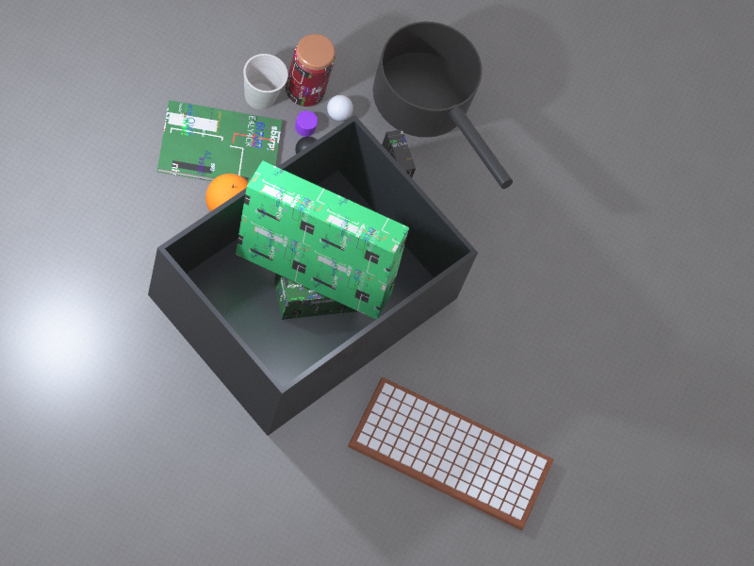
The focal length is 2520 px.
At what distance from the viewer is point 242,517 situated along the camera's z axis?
12.633ft

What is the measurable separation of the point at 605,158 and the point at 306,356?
25.33 inches

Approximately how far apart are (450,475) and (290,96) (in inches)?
27.76

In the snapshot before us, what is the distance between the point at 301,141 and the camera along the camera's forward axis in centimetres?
410.7

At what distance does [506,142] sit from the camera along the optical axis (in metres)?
4.215

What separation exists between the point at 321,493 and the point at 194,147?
24.46 inches

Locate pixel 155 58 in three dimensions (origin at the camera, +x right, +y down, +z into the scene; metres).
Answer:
(-0.368, -0.371, 4.171)

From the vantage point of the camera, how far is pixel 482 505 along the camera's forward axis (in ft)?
12.828

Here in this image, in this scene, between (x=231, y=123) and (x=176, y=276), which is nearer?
(x=176, y=276)

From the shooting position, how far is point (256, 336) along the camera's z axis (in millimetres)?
3982

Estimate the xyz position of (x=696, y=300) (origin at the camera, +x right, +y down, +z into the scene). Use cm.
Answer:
(52.7, 2.9, 414.6)

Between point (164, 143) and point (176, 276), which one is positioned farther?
point (164, 143)

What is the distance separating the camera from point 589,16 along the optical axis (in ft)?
14.276

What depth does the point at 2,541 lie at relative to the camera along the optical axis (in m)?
3.771

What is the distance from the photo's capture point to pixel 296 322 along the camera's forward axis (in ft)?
13.136

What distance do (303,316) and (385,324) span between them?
0.188m

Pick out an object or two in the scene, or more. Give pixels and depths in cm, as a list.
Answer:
- keyboard (450, 453): 393.6 cm
- jar (310, 70): 407.5 cm
